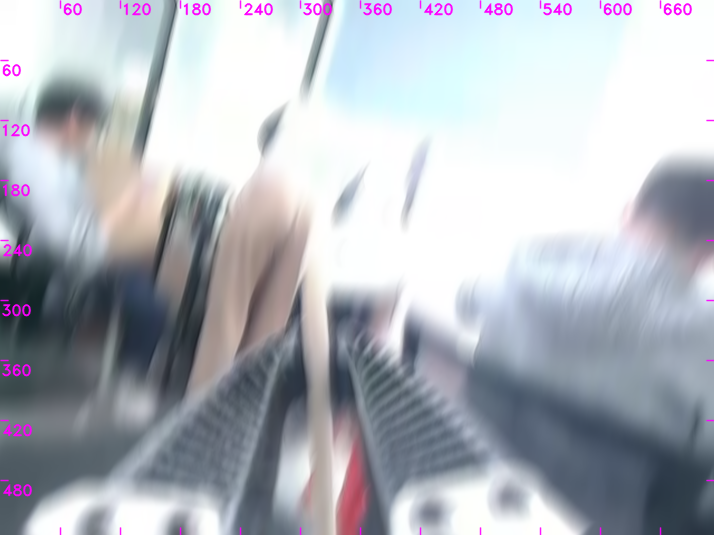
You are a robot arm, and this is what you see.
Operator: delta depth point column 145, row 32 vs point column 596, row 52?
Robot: 69 cm
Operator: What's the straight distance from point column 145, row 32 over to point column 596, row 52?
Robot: 213 cm
